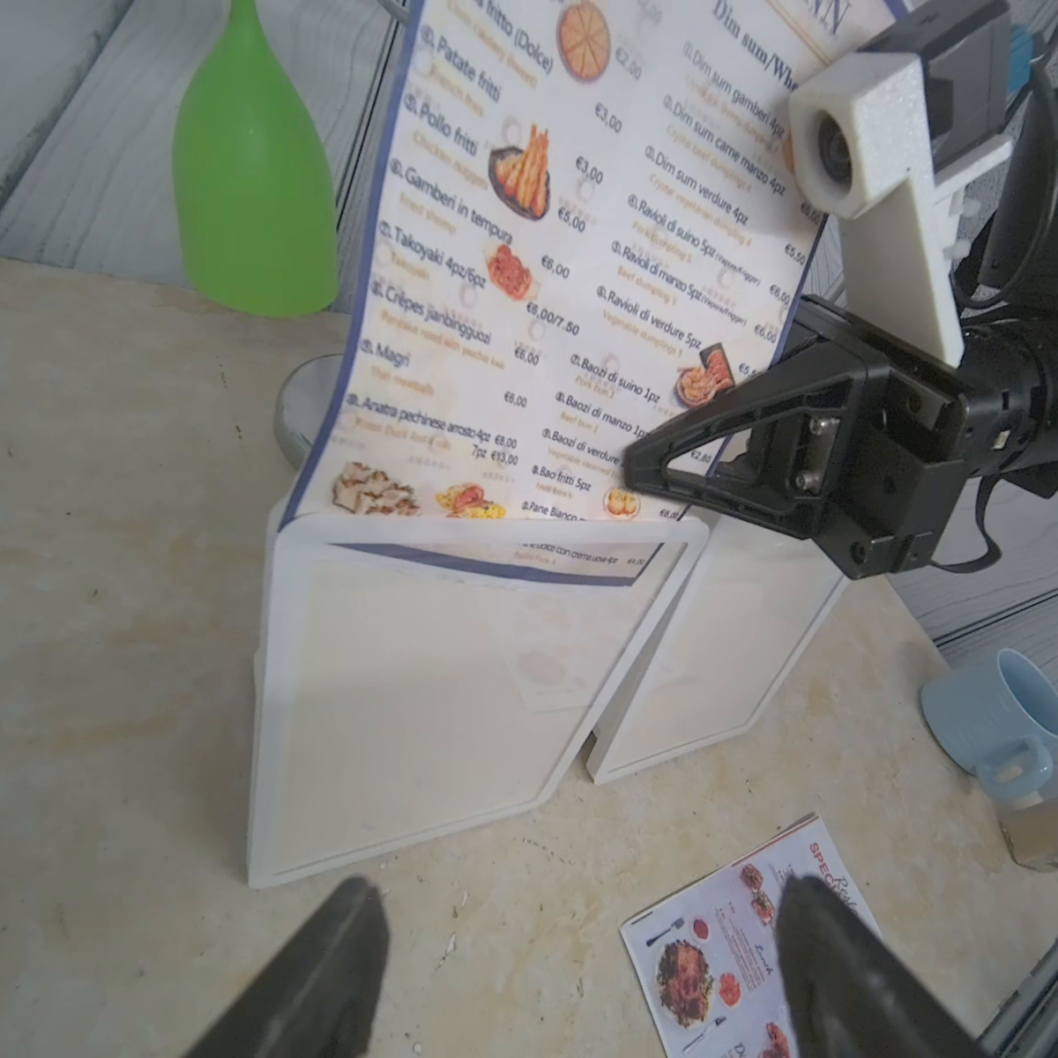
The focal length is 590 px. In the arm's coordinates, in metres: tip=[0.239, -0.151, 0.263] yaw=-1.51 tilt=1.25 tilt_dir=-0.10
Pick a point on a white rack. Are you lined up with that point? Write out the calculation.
White rack: pixel (413, 696)
Spot straight below the gripper: (315, 1051)
Error right in the image: about -0.008 m (as if seen from straight overhead; perspective puts the point's pixel right of the landing spot)
Error up in the image: about 0.095 m
Image right, in the arm's axes = (cos(yaw), sin(yaw)) = (cos(-1.51), sin(-1.51)) = (0.061, -0.998)
Image up, in the arm's axes = (-sin(yaw), cos(yaw)) = (0.998, 0.061)
Move = error right * image right + error up * image up = -0.008 * (0.061, -0.998) + 0.095 * (0.998, 0.061) = (0.094, 0.014) m
New position = tip + move = (0.239, -0.151) + (0.094, 0.014) = (0.333, -0.137) m
Length of the move = sqrt(0.094^2 + 0.014^2) = 0.095 m
Lined up (within 0.02 m)? 0.095 >= 0.02, so no
